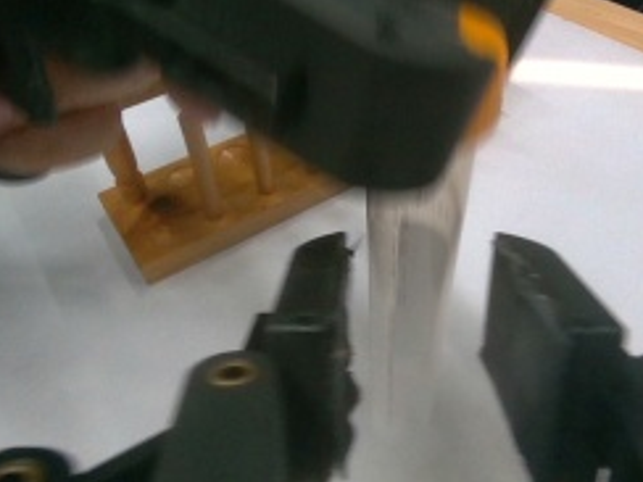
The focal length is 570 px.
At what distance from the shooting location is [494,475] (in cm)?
20.7

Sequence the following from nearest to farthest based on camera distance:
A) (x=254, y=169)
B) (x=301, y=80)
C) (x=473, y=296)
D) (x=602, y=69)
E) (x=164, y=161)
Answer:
(x=301, y=80) < (x=473, y=296) < (x=254, y=169) < (x=164, y=161) < (x=602, y=69)

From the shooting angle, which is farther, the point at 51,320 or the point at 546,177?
the point at 546,177

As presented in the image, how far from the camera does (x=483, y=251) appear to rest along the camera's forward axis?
11.27 inches

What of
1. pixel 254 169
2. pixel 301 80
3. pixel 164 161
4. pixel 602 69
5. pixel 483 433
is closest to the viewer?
pixel 301 80

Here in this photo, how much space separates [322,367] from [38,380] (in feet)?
0.734

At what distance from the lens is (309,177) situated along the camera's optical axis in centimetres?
31.7

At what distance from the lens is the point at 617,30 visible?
0.479 meters

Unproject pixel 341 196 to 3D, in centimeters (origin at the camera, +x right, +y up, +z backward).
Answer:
(1.2, 2.5, -32.4)

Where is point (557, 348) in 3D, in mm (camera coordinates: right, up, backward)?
(31, -14, -73)

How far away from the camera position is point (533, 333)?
80 mm

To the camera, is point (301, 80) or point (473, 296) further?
point (473, 296)

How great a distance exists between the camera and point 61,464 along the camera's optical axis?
0.063 metres

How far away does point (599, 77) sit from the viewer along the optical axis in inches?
15.37

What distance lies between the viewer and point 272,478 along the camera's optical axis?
0.056m

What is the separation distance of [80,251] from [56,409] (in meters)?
0.095

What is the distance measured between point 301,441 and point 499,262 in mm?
45

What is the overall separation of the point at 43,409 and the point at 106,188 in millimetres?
145

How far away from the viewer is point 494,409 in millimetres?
225

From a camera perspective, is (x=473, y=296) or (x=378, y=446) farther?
(x=473, y=296)

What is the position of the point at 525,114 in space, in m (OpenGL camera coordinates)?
(0.134, 0.083, -0.366)

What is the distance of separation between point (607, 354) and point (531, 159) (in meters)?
0.284
